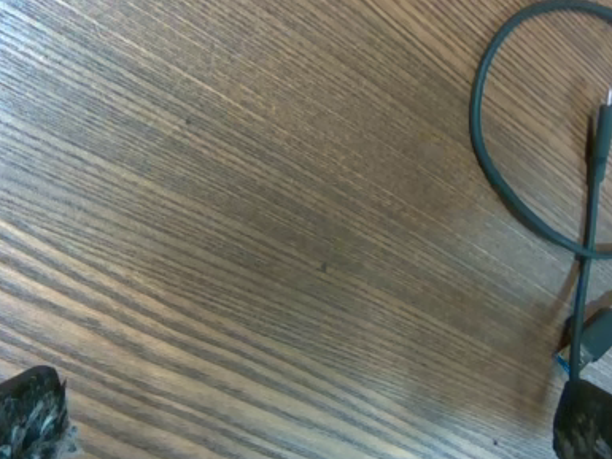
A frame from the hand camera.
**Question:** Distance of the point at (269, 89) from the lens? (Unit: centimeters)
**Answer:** 17.2 centimeters

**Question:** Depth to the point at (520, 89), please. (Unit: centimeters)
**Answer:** 21.1 centimeters

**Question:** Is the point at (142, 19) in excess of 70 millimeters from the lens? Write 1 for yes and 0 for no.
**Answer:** 1

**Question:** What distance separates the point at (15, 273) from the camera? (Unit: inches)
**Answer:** 6.0 inches

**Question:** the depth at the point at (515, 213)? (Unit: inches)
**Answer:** 8.6 inches

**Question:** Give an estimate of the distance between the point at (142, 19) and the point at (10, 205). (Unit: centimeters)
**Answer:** 6.7 centimeters

